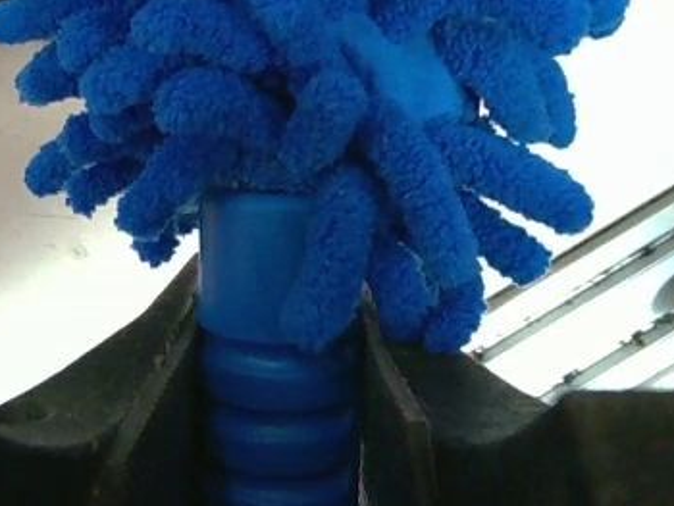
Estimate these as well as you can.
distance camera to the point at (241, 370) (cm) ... 10.2
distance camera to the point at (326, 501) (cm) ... 10.5
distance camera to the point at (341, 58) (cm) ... 9.6
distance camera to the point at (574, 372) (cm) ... 33.2
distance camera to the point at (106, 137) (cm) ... 10.3
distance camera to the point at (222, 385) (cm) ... 10.3
